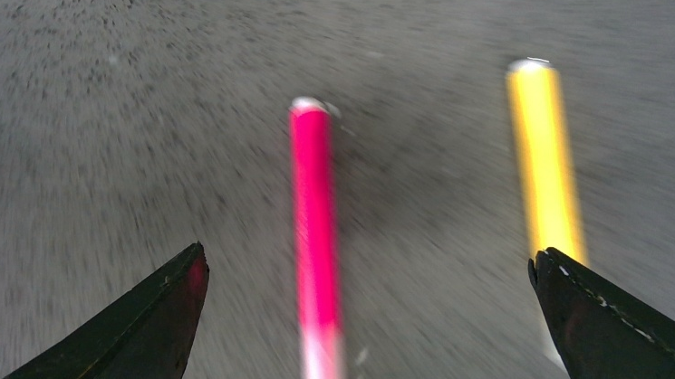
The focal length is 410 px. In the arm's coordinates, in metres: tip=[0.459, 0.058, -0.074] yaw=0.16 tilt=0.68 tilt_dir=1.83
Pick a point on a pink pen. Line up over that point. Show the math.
Pink pen: at (309, 116)
Spot straight below the gripper: (362, 232)
Error right in the picture ≈ -0.022 m
Error up in the picture ≈ 0.056 m
Picture right, in the arm's axes = (cos(yaw), sin(yaw)) = (cos(0.16), sin(0.16)) = (0.987, 0.159)
Picture up, in the arm's axes = (-sin(yaw), cos(yaw)) = (-0.159, 0.987)
Move = error right × picture right + error up × picture up = -0.022 × (0.987, 0.159) + 0.056 × (-0.159, 0.987) = (-0.031, 0.052) m
Target = tip + move = (0.459, 0.058) + (-0.031, 0.052) = (0.428, 0.110) m
Distance to move = √((-0.031)² + 0.052²) = 0.061 m
Already lined up (within 0.02 m)? 0.061 ≥ 0.02, so no
